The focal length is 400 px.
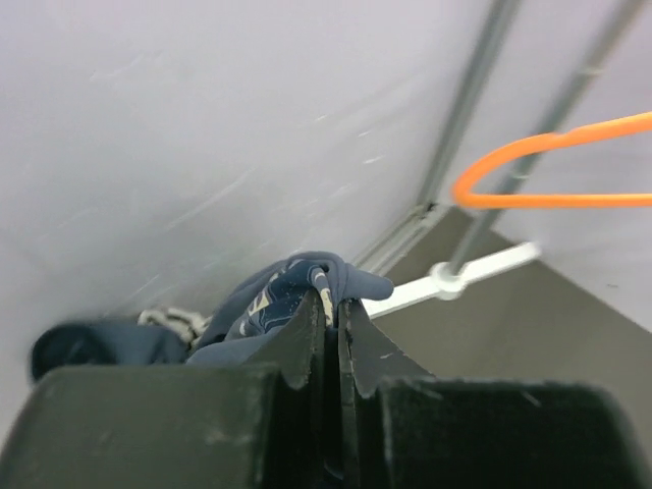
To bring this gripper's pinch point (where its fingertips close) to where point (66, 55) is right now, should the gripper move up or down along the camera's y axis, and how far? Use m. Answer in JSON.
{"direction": "up", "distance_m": 0.115}

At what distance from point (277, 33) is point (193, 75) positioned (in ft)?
0.24

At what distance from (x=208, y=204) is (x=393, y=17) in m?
0.24

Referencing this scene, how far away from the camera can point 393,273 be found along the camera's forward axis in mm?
660

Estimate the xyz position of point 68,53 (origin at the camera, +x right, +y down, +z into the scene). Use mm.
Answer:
(-132, -96, 198)

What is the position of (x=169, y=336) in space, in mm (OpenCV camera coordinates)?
(-151, 85, 370)

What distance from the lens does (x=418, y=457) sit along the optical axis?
29 mm

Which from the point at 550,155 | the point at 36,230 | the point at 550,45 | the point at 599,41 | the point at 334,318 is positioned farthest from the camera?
the point at 550,155

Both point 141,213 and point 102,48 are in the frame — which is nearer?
point 102,48

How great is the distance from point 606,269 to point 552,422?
0.74 metres

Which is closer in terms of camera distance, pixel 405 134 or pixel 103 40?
pixel 103 40

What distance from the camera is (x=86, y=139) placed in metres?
0.23

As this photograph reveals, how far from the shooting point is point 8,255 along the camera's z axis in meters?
0.24

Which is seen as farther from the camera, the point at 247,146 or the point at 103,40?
the point at 247,146

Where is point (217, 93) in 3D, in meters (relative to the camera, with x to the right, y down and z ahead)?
(-0.080, -0.107, 0.280)

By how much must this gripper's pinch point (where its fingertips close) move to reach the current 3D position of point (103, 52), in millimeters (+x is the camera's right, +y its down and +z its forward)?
(-122, -122, 60)

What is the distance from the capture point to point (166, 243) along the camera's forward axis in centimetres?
33.4

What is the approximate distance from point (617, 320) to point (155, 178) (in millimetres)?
714

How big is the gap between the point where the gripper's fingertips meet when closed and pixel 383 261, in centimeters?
54.4

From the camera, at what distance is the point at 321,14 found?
30.5cm

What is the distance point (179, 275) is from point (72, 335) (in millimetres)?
100

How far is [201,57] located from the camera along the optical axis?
253mm

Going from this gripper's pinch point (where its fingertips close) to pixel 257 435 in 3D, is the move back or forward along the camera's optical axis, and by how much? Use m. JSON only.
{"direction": "back", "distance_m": 0.116}

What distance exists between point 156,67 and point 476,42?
456mm

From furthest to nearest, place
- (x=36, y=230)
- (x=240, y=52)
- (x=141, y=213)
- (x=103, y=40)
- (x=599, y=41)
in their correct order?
(x=599, y=41) > (x=141, y=213) > (x=240, y=52) > (x=36, y=230) > (x=103, y=40)

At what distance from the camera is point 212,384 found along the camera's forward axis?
0.03 metres

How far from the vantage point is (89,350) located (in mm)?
309
